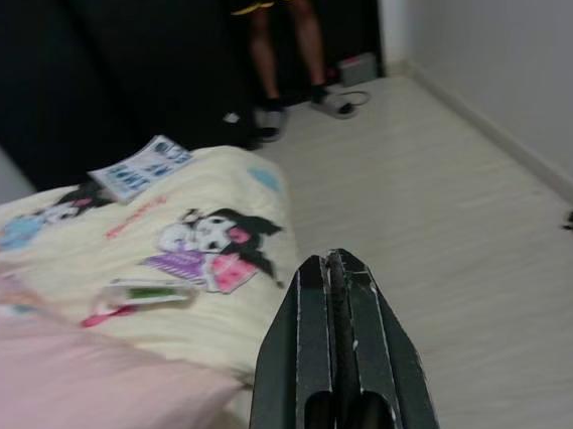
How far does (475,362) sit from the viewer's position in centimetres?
87.9

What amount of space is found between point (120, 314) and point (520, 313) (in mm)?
857

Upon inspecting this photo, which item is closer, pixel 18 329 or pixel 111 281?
pixel 18 329

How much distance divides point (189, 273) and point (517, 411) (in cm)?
70.8

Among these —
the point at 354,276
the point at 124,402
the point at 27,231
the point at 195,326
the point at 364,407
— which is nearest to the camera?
the point at 364,407

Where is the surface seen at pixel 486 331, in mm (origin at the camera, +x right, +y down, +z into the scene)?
(457, 267, 918)

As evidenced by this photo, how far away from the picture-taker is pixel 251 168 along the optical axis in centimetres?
88.2

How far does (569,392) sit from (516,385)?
0.10m

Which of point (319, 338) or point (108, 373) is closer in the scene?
point (319, 338)

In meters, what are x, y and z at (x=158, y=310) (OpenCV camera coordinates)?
(-0.170, 0.129, 0.554)

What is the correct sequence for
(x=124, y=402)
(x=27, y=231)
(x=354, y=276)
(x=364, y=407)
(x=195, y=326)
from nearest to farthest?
1. (x=364, y=407)
2. (x=354, y=276)
3. (x=124, y=402)
4. (x=195, y=326)
5. (x=27, y=231)

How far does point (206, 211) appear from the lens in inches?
29.03

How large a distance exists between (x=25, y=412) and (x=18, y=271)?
37.6 cm

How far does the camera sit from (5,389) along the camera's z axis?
395mm

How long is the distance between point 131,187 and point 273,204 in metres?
0.30

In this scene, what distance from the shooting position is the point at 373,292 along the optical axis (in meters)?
0.08

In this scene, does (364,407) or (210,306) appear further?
(210,306)

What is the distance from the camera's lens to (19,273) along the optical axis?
667 mm

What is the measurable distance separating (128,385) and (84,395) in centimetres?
3.9

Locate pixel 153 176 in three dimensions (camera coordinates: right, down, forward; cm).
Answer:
(-27.4, -7.8, 86.7)

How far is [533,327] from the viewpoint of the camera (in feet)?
2.95

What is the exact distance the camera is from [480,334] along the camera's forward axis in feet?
3.01

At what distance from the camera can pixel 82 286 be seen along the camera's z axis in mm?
618
